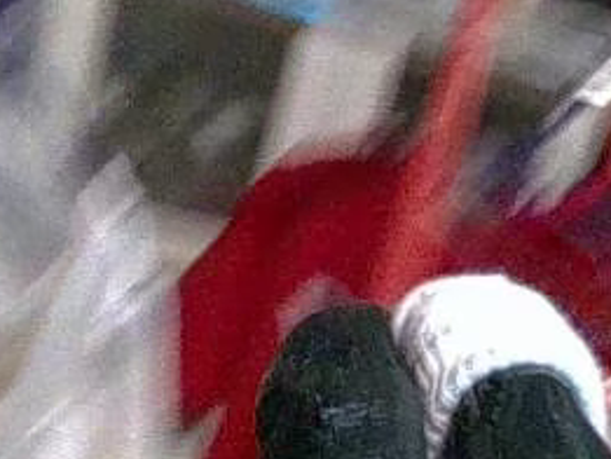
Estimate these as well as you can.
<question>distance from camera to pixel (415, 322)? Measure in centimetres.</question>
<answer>Its depth is about 8.6 cm.</answer>
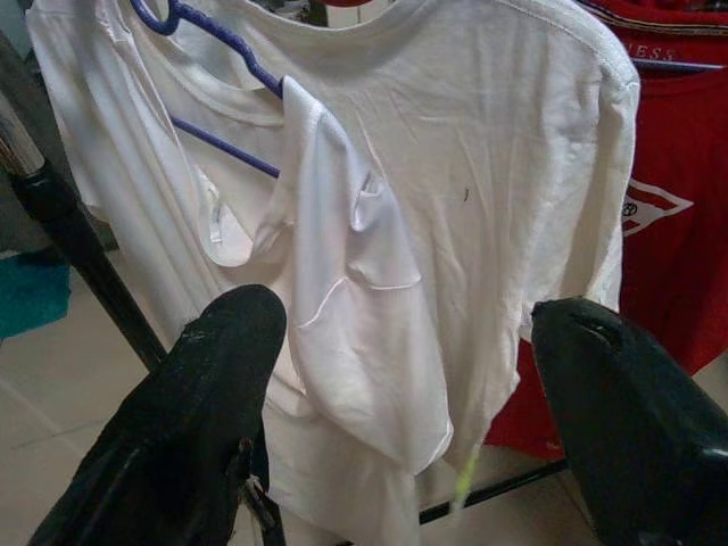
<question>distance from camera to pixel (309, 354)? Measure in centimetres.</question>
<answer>Its depth is about 37.2 cm.</answer>
